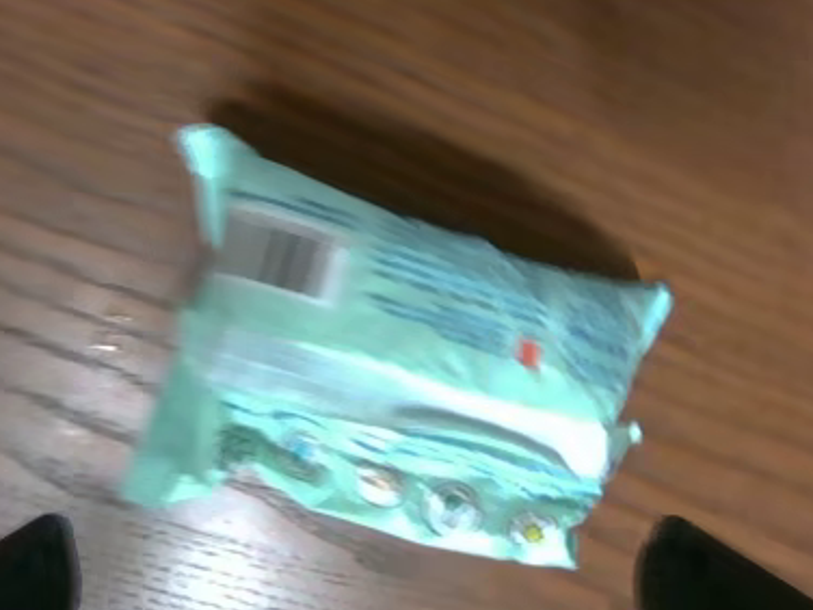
### If a horizontal line sweeps down the photo from its top edge, which would it touch first, the barcode or the teal snack packet at (405, 366)?
the barcode

### If the barcode were slid sideways to the nearer side edge of the photo, which edge would it reach, right or left?
left

### Turn the photo upside down with a half-turn. Is the teal snack packet at (405, 366) then to the left or right of the barcode?
left

